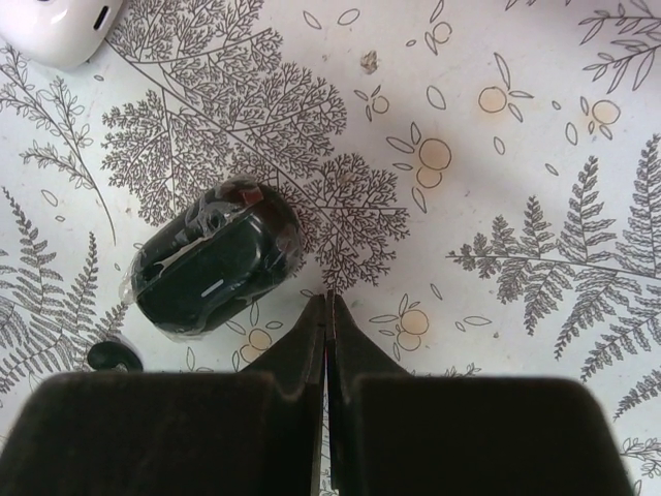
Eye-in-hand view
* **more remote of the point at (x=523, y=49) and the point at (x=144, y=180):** The point at (x=144, y=180)
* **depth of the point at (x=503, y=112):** 0.129 m
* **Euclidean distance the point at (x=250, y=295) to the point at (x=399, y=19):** 0.101 m
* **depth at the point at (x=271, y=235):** 0.126 m
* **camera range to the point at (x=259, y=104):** 0.142 m
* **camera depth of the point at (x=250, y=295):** 0.135 m
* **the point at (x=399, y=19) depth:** 0.128 m
